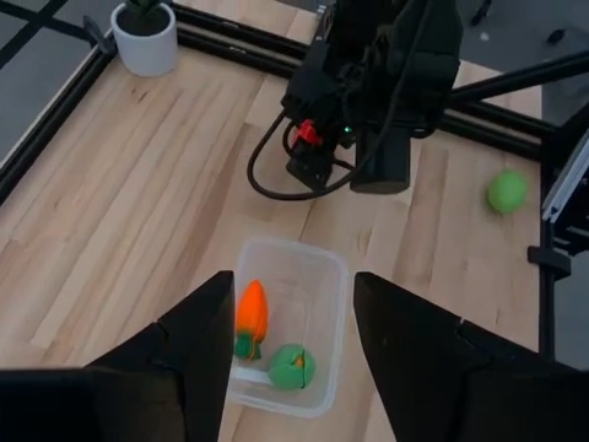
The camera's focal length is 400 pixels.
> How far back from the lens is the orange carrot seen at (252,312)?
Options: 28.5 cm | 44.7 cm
44.7 cm
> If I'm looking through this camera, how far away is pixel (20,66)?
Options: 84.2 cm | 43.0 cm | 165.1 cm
165.1 cm
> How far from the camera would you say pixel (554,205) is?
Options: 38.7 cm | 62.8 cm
62.8 cm
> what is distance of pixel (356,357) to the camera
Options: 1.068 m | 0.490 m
0.490 m
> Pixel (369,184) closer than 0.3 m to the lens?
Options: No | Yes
No
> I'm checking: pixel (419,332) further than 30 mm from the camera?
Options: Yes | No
Yes
